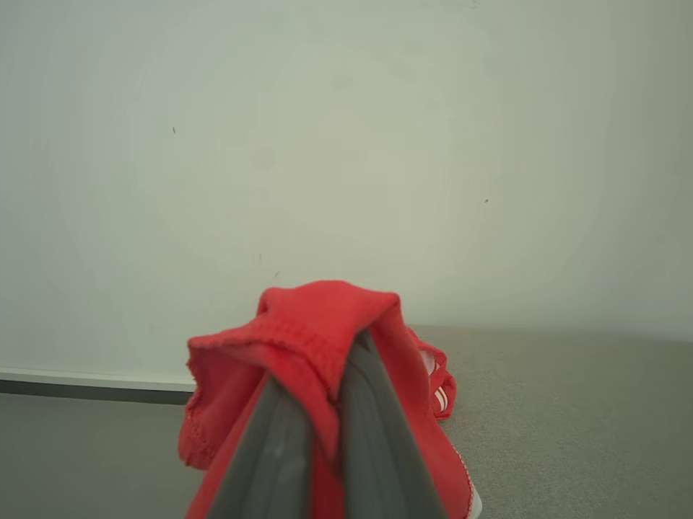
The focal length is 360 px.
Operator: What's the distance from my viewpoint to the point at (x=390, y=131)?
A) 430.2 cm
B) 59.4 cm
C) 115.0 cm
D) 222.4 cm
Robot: B)
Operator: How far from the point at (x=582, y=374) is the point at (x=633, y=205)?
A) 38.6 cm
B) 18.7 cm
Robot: A)
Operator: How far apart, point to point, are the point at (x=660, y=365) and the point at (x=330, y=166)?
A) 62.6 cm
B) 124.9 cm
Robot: A)
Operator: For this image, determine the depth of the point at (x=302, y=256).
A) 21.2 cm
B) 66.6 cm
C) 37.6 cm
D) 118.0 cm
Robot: B)
